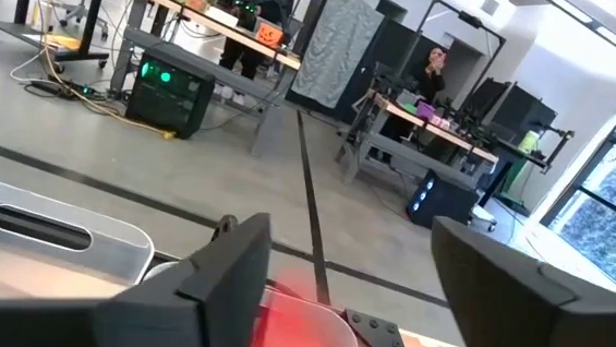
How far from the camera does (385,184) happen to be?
3.837 meters

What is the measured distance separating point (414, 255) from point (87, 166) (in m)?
2.175

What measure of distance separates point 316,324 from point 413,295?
6.849ft

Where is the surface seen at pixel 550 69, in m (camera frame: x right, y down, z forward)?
(2.934, -1.261, 4.165)

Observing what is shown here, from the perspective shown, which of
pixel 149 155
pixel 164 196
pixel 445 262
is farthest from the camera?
pixel 149 155

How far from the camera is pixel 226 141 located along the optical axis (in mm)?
2928

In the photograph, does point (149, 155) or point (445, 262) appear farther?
point (149, 155)

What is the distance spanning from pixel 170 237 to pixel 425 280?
1646 millimetres

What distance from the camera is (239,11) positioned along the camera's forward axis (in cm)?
275.8

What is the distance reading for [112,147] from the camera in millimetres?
2103

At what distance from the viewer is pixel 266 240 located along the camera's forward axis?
9.8cm

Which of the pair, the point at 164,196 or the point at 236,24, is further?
the point at 236,24

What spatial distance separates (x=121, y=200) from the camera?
1739mm

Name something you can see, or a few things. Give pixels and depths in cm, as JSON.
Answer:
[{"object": "red brick", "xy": [298, 322], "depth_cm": 25.3}]

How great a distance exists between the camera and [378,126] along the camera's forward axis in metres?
3.145

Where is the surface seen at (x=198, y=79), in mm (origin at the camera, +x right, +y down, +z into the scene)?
(-751, -653, 2469)

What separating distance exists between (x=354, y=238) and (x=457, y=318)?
2.427 m

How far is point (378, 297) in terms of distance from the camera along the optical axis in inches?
77.54
